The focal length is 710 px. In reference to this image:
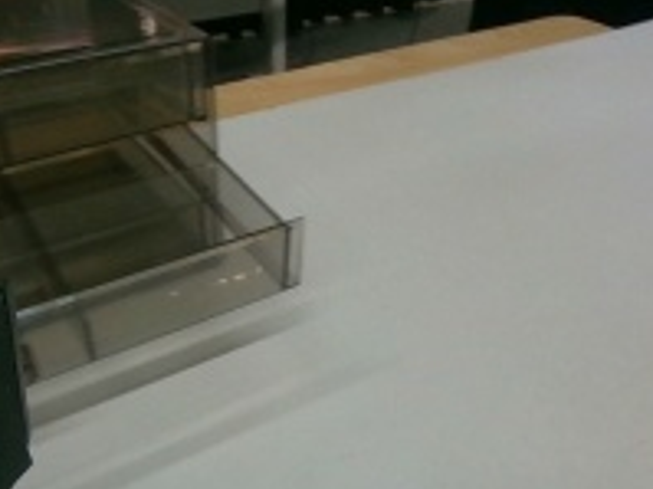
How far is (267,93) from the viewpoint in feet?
1.78

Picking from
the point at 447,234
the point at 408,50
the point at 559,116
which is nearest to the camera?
the point at 447,234

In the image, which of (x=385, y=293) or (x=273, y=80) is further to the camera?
(x=273, y=80)

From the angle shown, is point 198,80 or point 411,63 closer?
point 198,80

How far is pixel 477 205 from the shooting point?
15.02 inches

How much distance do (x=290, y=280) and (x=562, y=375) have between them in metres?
0.11

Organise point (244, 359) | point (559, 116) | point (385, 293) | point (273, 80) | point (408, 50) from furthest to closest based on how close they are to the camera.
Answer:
point (408, 50), point (273, 80), point (559, 116), point (385, 293), point (244, 359)

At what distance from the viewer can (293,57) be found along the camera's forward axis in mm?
2277

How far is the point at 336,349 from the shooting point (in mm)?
285

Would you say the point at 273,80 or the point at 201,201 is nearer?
the point at 201,201

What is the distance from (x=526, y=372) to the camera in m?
0.28

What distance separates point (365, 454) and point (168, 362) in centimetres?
8.7

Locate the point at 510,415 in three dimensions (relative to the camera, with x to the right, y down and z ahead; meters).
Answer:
(0.067, 0.063, 0.259)

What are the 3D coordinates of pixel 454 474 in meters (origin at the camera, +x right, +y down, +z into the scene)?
(0.043, 0.077, 0.236)

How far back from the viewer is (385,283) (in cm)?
32.1

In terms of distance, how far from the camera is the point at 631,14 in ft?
3.93

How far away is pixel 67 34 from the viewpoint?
1.182ft

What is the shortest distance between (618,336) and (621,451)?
63 mm

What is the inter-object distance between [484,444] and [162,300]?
12.2 centimetres

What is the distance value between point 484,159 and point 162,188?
0.694ft

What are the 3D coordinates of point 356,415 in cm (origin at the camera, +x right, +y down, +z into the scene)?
(1.1, 6.2, 25.7)

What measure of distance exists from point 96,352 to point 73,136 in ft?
0.28

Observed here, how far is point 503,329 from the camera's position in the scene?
29.8cm
